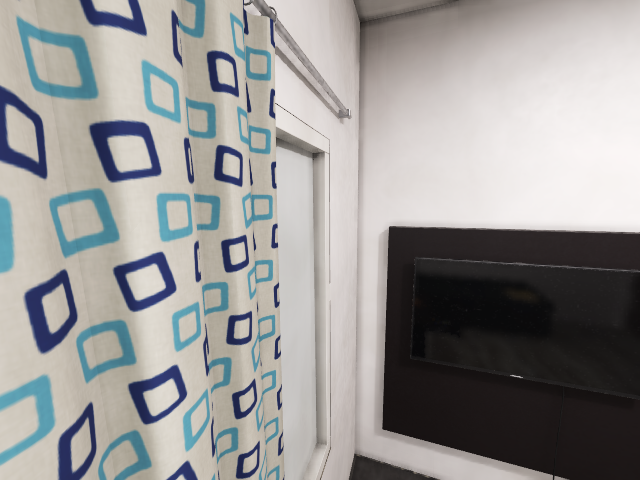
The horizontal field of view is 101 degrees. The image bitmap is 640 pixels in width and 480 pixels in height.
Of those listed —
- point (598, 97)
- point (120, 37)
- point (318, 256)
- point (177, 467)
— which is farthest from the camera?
point (598, 97)

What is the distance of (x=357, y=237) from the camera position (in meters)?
1.542

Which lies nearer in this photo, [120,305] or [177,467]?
[120,305]

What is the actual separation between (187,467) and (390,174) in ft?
4.557

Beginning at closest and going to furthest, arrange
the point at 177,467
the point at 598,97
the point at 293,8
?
1. the point at 177,467
2. the point at 293,8
3. the point at 598,97

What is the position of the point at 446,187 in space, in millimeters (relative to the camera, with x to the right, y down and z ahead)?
(648, -269, 1350)

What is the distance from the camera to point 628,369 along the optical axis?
3.651ft

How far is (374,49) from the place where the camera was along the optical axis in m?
1.359

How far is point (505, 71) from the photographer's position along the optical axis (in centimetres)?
119.9

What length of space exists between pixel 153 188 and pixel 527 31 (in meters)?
1.639

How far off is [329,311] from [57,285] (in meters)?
0.931

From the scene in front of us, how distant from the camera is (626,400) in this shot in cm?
119.0

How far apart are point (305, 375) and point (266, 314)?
552 mm

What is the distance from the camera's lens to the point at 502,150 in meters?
1.249

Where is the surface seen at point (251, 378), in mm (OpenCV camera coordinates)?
(-114, 231, 440)

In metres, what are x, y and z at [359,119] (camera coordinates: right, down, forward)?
(0.215, -0.657, 1.436)

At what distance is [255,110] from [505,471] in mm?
2162

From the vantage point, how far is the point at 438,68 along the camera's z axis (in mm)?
1281

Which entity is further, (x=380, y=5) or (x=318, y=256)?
(x=380, y=5)

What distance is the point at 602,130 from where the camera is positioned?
112.3cm

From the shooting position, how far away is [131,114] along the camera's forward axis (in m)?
0.236

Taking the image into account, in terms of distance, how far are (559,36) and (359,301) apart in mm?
1539

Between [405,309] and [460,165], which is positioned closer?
[460,165]
